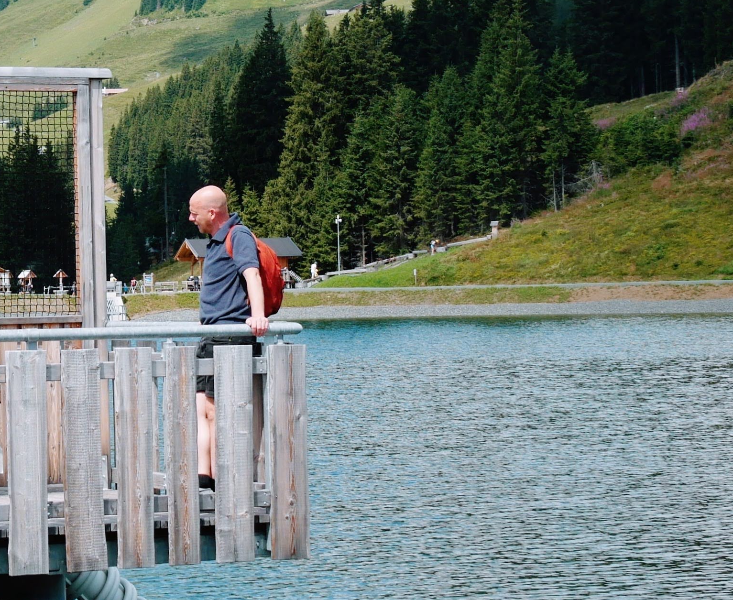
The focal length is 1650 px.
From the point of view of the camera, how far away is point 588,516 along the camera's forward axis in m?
30.5

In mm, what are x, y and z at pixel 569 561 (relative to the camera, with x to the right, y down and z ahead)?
(3096, 4020, 26510)

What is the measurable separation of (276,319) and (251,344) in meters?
0.72

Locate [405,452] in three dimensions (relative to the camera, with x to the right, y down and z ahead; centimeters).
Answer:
(86, 352, 3913)

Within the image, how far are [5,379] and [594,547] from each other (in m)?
18.1

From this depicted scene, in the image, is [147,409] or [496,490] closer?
[147,409]

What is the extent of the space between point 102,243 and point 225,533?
2.70 m

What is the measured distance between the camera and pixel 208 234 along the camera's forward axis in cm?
1208

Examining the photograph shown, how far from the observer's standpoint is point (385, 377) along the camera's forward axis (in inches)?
2328

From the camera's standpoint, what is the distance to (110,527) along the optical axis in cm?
1152

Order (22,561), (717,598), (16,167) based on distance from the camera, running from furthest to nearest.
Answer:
1. (717,598)
2. (16,167)
3. (22,561)

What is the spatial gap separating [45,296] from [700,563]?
15.4m

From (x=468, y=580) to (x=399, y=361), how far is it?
4134cm

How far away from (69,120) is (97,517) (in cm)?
337

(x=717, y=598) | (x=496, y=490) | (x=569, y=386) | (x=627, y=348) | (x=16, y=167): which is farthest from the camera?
(x=627, y=348)

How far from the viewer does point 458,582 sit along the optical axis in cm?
2505

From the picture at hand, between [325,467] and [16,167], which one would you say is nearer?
[16,167]

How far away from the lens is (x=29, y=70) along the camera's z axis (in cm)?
1275

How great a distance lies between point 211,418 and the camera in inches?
453

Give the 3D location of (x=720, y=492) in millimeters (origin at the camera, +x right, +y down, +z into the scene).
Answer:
(6704, 3635, 33019)

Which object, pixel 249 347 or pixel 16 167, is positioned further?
pixel 16 167

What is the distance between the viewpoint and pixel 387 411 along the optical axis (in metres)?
47.8

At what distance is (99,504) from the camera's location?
36.6 ft
